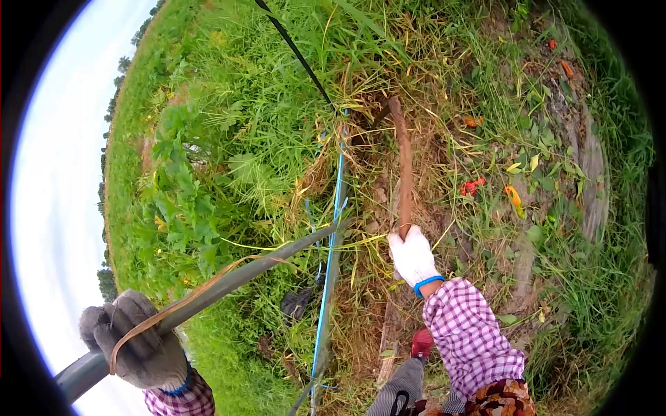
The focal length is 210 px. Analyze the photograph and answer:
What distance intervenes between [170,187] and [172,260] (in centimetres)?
51.0

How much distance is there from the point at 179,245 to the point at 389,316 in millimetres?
1018

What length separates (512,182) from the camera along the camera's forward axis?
0.574m

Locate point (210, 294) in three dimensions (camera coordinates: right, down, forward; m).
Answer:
(-0.152, 0.095, 0.212)

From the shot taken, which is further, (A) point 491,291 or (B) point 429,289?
(A) point 491,291

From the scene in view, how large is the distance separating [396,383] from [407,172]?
2.227ft

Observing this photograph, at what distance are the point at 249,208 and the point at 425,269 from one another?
1.025 m

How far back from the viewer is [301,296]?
2.984 ft

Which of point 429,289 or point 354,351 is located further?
point 354,351

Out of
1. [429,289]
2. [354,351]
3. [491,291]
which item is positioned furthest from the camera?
[354,351]

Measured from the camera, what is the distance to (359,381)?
2.919ft

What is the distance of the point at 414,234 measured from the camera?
1.184ft

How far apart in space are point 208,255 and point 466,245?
1.065m

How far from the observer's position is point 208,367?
3.761 feet

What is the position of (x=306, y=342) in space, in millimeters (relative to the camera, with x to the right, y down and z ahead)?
(-160, 667, 972)

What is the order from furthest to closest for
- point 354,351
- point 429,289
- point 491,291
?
point 354,351 > point 491,291 > point 429,289

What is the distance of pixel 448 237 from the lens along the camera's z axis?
720mm

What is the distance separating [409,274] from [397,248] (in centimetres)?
5.6

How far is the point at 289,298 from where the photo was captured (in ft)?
3.425

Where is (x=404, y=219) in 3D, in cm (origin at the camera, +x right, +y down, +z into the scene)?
(12.9, 0.8, 38.8)

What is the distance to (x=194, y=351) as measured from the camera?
133.1 cm

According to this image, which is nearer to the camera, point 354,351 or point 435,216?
point 435,216

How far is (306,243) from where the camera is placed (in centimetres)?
48.4
